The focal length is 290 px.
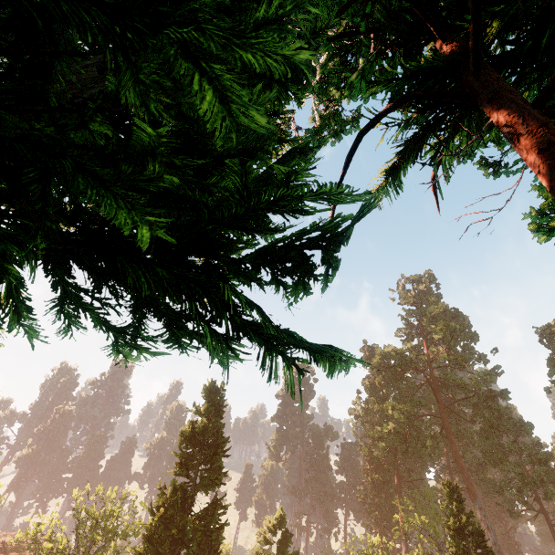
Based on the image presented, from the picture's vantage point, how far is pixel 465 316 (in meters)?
47.5

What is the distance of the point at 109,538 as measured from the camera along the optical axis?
27972 mm

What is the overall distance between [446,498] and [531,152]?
3695 centimetres

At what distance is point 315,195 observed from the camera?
1606 mm

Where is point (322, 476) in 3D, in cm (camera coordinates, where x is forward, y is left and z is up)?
(6818, -1061, -4726)

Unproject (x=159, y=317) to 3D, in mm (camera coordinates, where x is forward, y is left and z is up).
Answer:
(2741, 1115, -376)

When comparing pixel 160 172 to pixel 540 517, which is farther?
pixel 540 517

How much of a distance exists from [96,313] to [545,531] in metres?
101

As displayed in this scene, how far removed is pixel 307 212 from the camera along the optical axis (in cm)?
185

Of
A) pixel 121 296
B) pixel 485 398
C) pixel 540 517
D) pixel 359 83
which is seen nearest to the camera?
pixel 121 296

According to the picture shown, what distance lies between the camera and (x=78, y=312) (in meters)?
2.48

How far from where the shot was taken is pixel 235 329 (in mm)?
2541

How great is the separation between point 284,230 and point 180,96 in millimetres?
2133

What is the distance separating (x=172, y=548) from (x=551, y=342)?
59088mm

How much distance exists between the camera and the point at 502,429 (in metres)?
42.5

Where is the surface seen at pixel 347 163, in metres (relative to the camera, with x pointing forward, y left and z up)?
(6.79, -1.60, 2.62)

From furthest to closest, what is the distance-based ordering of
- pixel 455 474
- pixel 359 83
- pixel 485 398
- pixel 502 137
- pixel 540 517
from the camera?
1. pixel 540 517
2. pixel 455 474
3. pixel 485 398
4. pixel 502 137
5. pixel 359 83

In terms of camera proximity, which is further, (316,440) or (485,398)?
(316,440)

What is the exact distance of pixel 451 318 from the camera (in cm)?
5508

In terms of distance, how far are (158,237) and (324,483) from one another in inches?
3224

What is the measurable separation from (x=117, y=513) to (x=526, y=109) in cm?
3977

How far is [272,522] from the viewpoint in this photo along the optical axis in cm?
3091
